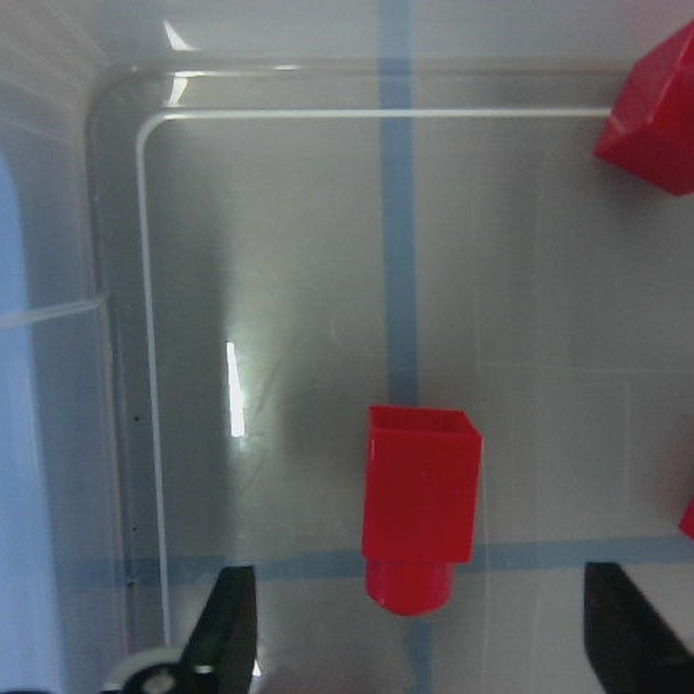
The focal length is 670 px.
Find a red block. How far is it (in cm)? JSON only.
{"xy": [424, 451], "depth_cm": 18.6}
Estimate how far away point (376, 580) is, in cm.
19.4
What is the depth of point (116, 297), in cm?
22.0
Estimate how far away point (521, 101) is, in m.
0.213
